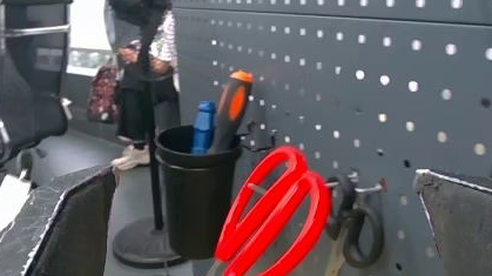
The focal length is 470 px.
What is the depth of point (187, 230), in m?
0.46
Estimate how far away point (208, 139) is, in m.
0.45
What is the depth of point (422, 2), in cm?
25.7
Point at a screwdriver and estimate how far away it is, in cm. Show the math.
Pixel: (233, 105)
Endpoints: (220, 152), (241, 71)
Apparent size = √((241 − 220)² + (152 − 71)²) = 84 px
Real size ≈ 7.9 cm
Distance = focal length × real size / apparent size = 470 × 7.9 / 84 = 44.2 cm
